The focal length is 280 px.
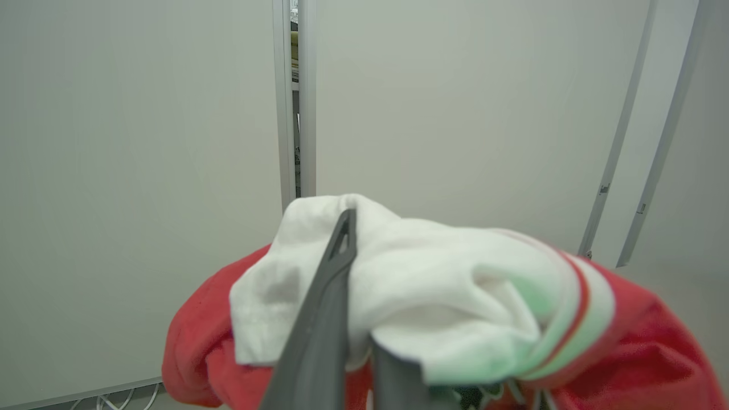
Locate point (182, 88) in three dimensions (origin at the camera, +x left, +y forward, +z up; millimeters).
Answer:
(317, 482, 203)

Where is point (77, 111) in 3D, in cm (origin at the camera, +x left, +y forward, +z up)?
(47.2, 43.7, 15.3)

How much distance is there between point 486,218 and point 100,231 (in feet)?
3.005

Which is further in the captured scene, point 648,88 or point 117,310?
point 648,88

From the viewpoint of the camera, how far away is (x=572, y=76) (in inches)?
28.80

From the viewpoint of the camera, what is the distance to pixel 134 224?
1.716 ft

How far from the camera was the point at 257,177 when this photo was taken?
0.578 meters

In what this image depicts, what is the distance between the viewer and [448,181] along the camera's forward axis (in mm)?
731

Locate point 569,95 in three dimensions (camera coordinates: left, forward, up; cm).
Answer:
(-58.1, 75.4, 30.2)

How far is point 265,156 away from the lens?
22.43 inches

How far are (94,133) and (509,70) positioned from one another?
869 millimetres

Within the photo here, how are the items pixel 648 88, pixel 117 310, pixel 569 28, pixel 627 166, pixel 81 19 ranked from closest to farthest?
pixel 81 19
pixel 117 310
pixel 569 28
pixel 648 88
pixel 627 166

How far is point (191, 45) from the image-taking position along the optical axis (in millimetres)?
464

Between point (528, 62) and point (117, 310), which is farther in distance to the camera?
point (528, 62)

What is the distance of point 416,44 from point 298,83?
26.1 cm

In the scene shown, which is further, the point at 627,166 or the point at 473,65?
the point at 627,166

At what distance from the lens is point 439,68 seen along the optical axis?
0.613m

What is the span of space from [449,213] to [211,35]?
2.195 ft

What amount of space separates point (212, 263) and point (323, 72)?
0.466 meters

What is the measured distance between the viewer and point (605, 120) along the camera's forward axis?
83.3 centimetres

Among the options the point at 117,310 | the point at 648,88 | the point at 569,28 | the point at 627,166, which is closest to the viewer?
the point at 117,310

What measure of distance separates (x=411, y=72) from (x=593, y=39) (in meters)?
0.547

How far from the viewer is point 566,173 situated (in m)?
0.863
